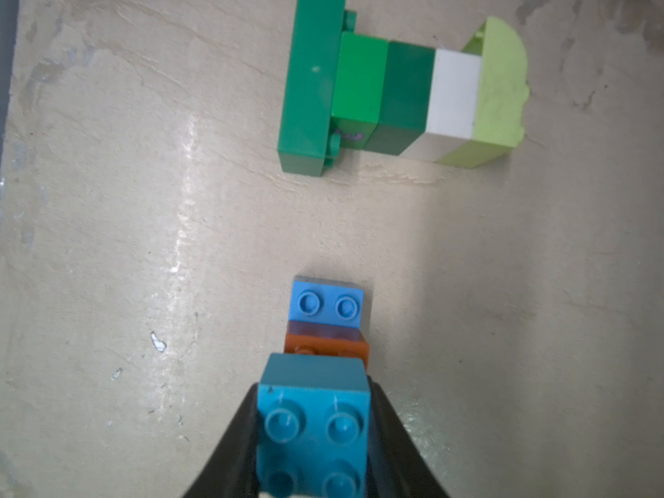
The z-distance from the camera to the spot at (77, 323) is 127 mm.
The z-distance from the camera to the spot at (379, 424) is 77 mm.
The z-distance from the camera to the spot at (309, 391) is 77 mm.
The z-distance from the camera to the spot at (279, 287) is 138 mm.
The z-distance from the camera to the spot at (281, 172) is 138 mm.
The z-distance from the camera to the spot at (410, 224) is 146 mm.
